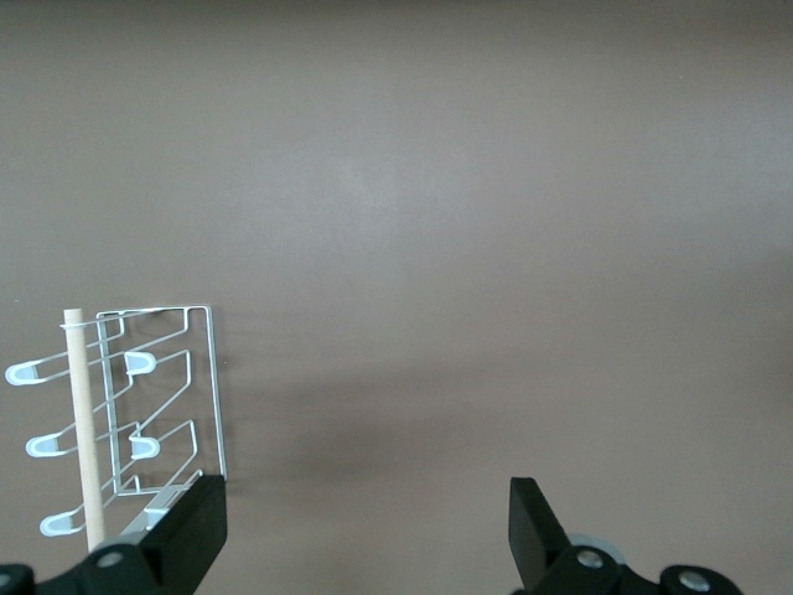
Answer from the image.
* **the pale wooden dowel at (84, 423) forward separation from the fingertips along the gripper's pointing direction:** 9.8 in
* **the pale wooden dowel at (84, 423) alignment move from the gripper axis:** 10.6 in left and 2.6 in down
